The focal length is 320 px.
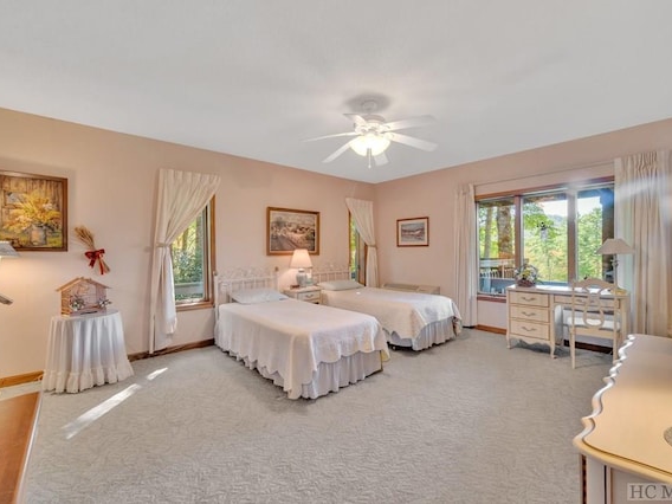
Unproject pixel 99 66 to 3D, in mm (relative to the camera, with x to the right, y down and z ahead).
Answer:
(-1818, -1423, 2418)

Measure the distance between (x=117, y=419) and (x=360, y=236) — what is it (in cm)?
494

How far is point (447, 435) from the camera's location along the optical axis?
7.73ft

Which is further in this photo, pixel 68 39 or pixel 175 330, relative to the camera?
pixel 175 330

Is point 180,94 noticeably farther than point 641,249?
No

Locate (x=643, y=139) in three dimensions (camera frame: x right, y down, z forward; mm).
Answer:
(3573, -1317, 3863)

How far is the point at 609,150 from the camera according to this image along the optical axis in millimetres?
4074

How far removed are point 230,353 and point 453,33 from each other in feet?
13.0

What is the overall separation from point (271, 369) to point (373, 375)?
1.10 meters

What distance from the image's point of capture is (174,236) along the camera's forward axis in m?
4.06

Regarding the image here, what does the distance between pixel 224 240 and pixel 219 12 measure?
312 cm

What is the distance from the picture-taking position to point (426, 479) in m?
1.92

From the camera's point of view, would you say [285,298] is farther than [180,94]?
Yes

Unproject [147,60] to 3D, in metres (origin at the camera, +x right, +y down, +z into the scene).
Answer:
(-1.41, -1.42, 2.35)

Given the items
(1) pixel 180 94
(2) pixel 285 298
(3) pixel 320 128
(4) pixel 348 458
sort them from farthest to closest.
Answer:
(2) pixel 285 298 > (3) pixel 320 128 > (1) pixel 180 94 > (4) pixel 348 458

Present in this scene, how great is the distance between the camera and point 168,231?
13.2 feet

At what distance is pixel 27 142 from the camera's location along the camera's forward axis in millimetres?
3202

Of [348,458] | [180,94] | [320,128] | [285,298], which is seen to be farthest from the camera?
[285,298]

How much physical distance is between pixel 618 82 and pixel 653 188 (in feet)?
5.37

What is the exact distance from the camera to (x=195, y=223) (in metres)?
4.47

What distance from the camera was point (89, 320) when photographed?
3071 millimetres

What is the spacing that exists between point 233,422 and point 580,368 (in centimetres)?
367

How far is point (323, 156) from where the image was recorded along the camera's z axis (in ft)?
16.0
